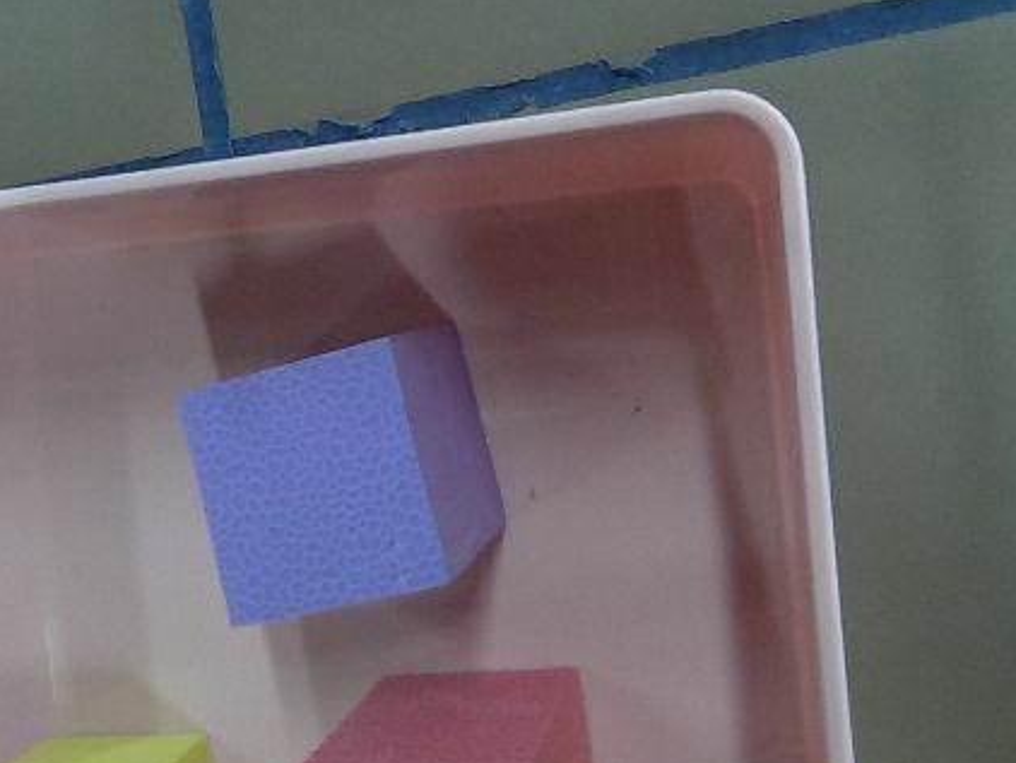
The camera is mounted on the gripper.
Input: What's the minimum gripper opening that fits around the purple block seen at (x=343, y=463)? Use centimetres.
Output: approximately 7.9 cm
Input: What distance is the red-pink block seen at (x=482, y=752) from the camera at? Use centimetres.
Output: approximately 27.4 cm
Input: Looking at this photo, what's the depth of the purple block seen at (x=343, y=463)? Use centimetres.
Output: approximately 27.5 cm
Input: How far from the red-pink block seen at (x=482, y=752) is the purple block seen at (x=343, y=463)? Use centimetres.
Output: approximately 7.9 cm
